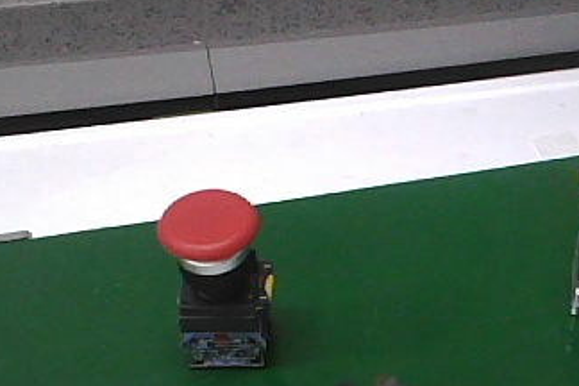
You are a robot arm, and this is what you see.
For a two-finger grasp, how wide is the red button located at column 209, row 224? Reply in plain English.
Width-wise, the red button located at column 209, row 224 comes in at 3.8 centimetres.
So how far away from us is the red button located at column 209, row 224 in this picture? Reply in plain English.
Measured from the camera, the red button located at column 209, row 224 is 32.6 centimetres away.
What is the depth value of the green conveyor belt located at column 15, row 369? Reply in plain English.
The z-distance from the camera to the green conveyor belt located at column 15, row 369 is 37.5 centimetres.
